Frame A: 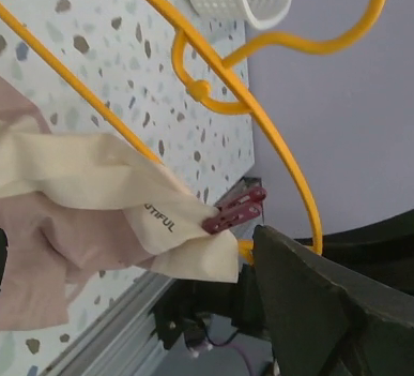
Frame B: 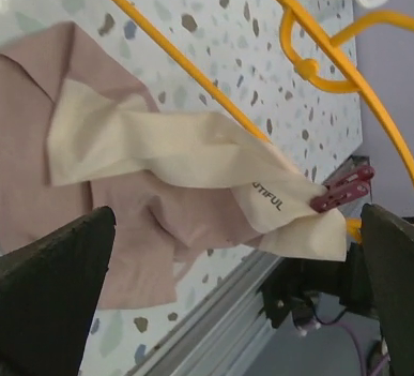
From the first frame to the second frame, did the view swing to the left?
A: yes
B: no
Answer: A
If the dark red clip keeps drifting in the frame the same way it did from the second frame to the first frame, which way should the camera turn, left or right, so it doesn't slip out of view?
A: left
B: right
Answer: A
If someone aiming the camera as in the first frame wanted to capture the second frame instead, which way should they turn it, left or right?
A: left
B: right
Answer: A
